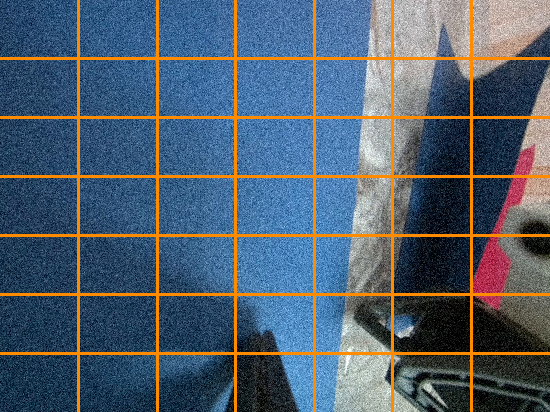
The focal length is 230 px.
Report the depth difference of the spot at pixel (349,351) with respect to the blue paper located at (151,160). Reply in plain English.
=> About 0.111 m further away.
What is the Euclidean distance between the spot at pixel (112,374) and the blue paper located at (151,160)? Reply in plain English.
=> It's about 0.054 m.
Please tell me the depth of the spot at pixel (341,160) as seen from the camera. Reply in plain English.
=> Looks like 0.126 m.
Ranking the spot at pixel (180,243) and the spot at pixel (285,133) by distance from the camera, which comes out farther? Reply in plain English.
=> The spot at pixel (285,133) is more distant.
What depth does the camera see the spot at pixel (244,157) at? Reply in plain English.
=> About 0.079 m from the camera.
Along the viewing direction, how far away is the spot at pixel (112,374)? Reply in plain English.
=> 0.058 m or so.
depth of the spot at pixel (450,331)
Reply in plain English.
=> Roughly 0.176 m.
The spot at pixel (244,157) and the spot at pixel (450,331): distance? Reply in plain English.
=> About 0.198 m.
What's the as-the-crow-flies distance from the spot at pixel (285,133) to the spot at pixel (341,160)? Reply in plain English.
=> Best guess: 0.047 m.
